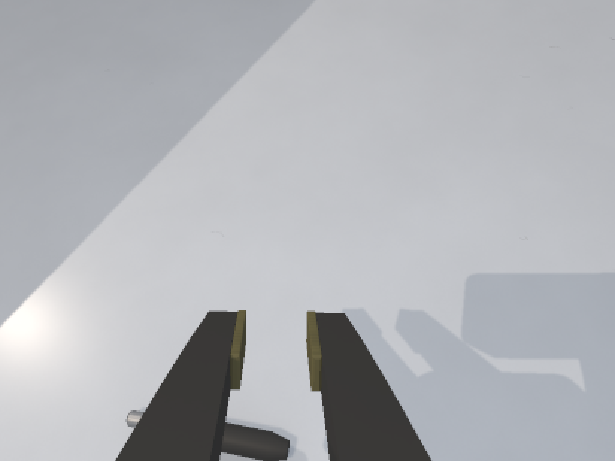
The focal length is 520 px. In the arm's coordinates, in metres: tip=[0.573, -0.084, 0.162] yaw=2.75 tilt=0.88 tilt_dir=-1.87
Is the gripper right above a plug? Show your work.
Plug: at (242, 440)
Going straight down, the gripper lands at: (301, 421)
Gap right in the picture ≈ -0.022 m
Gap up in the picture ≈ -0.009 m
Picture right, in the arm's axes = (cos(yaw), sin(yaw)) = (cos(2.75), sin(2.75)) = (-0.924, 0.382)
Picture up, in the arm's axes = (-sin(yaw), cos(yaw)) = (-0.382, -0.924)
Move = gap right × picture right + gap up × picture up = -0.022 × (-0.924, 0.382) + (-0.009) × (-0.382, -0.924) = (0.024, 0.000) m
Goal = tip + move = (0.573, -0.084) + (0.024, 0.000) = (0.597, -0.084) m
Distance to move = √(0.024² + 0.000²) = 0.024 m
Lined up (within 0.02 m)? 0.024 ≥ 0.02, so no
